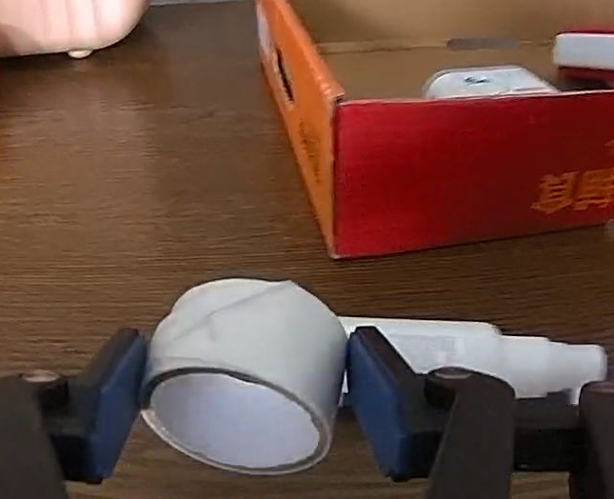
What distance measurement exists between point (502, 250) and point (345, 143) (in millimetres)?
90

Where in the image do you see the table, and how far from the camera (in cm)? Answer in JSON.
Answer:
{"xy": [83, 202], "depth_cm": 32.1}

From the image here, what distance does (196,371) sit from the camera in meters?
0.133

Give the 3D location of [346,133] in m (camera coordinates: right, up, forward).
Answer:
(0.014, 0.041, 0.251)

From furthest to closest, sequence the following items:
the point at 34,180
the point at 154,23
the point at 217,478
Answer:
the point at 154,23 → the point at 34,180 → the point at 217,478

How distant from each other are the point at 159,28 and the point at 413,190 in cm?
31.4

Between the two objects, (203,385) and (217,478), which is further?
(217,478)

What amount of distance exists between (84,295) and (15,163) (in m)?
0.122

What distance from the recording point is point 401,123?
251 millimetres

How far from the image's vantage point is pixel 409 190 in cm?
27.3

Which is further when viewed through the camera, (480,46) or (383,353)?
(480,46)

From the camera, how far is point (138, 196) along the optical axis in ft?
1.070

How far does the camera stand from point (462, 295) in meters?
0.274

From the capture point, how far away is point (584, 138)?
273 millimetres

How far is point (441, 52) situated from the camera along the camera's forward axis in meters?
0.472

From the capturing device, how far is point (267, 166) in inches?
13.85

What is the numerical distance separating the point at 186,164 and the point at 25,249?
0.314ft

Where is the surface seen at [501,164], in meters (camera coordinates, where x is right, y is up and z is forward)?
(0.077, 0.032, 0.273)
